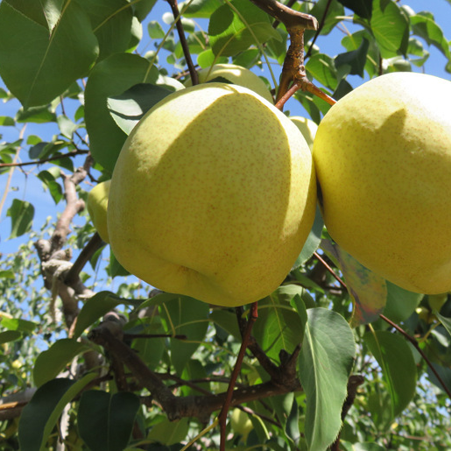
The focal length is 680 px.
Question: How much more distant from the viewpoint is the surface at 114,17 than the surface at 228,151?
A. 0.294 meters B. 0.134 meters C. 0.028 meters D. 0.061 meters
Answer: B

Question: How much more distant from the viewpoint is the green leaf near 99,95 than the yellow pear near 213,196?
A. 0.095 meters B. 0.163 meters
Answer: A

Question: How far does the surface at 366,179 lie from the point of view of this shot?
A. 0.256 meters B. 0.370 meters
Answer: A

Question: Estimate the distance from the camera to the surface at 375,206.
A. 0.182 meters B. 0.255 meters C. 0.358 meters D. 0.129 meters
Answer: B

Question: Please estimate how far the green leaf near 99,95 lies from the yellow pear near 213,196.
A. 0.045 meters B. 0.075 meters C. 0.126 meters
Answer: C

